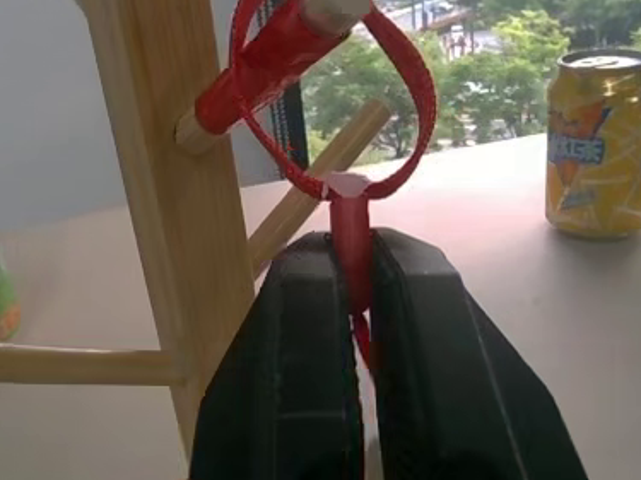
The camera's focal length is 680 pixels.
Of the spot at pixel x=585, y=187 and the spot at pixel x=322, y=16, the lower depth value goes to the spot at pixel x=322, y=16.
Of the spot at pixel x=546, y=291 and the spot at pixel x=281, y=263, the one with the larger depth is the spot at pixel x=546, y=291.
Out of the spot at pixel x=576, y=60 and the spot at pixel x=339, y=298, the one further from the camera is the spot at pixel x=576, y=60.
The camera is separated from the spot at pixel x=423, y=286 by 7.9 cm.
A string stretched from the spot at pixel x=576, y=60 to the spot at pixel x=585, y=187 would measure 8.1 cm.
